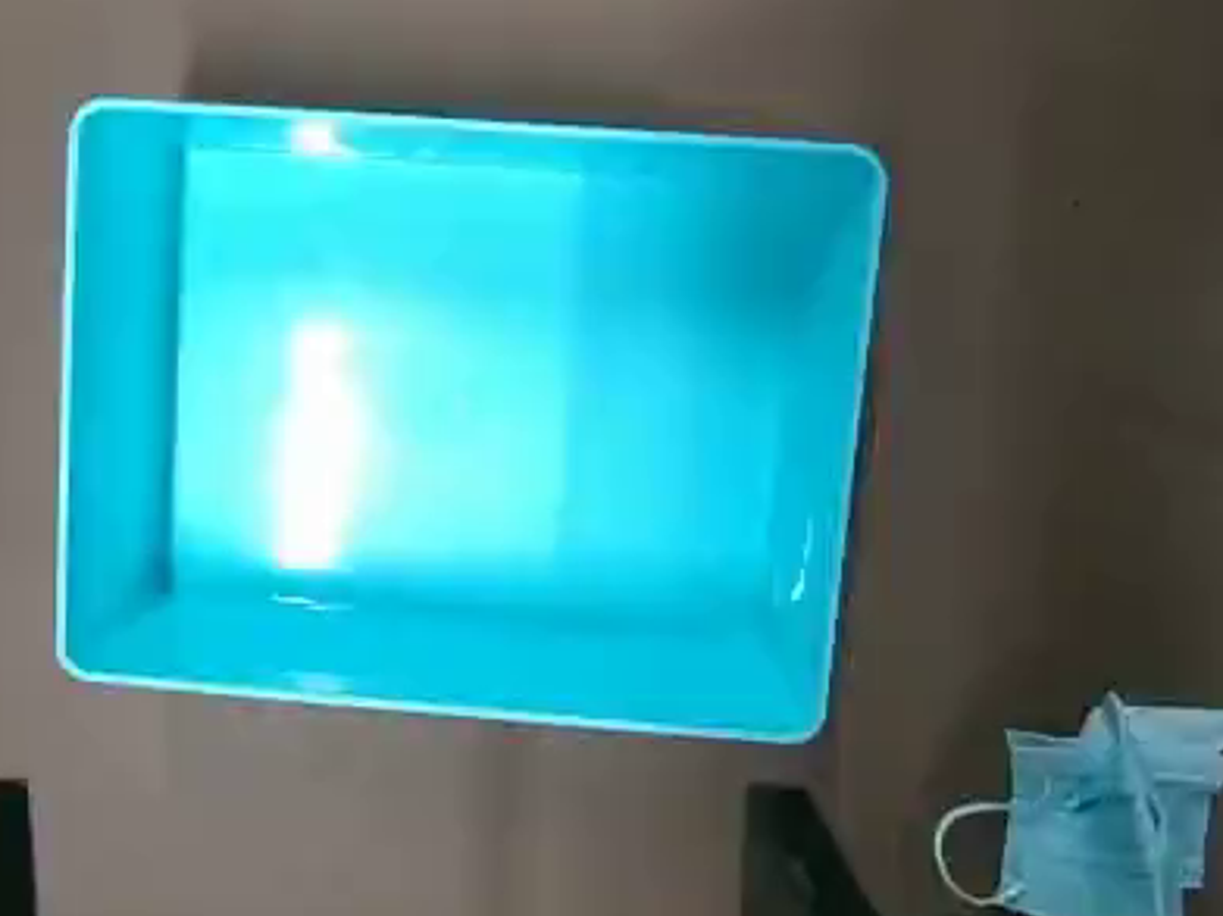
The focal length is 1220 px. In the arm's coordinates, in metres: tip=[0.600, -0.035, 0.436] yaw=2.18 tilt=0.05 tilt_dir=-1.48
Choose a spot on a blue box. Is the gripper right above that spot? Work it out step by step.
Blue box: pixel (458, 683)
Going straight down, the gripper lands at: (496, 424)
Error right in the picture ≈ -0.014 m
Error up in the picture ≈ -0.105 m
Picture right, in the arm's axes = (cos(yaw), sin(yaw)) = (cos(2.18), sin(2.18)) = (-0.572, 0.820)
Picture up, in the arm's axes = (-sin(yaw), cos(yaw)) = (-0.820, -0.572)
Move = error right · picture right + error up · picture up = -0.014 · (-0.572, 0.820) + (-0.105) · (-0.820, -0.572) = (0.094, 0.049) m
Goal = tip + move = (0.600, -0.035) + (0.094, 0.049) = (0.694, 0.014) m
Distance to move = √(0.094² + 0.049²) = 0.106 m
Lined up (within 0.02 m)? 0.106 ≥ 0.02, so no
